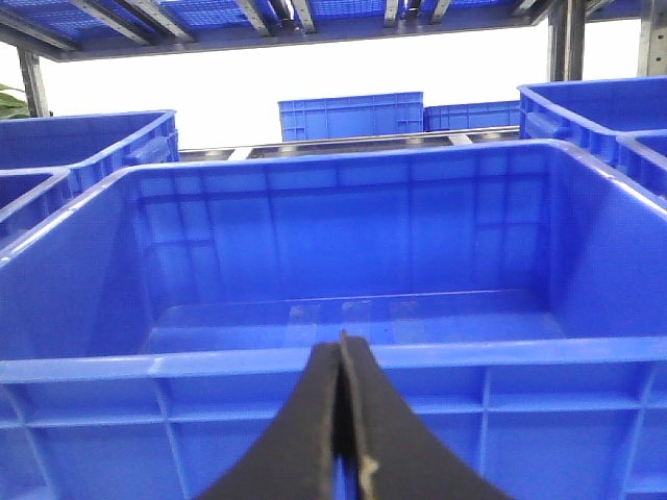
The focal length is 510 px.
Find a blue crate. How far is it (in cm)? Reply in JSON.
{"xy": [386, 114], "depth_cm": 151.3}
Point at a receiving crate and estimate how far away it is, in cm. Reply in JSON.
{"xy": [33, 146], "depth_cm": 84.0}
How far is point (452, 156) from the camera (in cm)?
48.8
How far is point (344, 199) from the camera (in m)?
0.507
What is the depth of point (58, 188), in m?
0.485
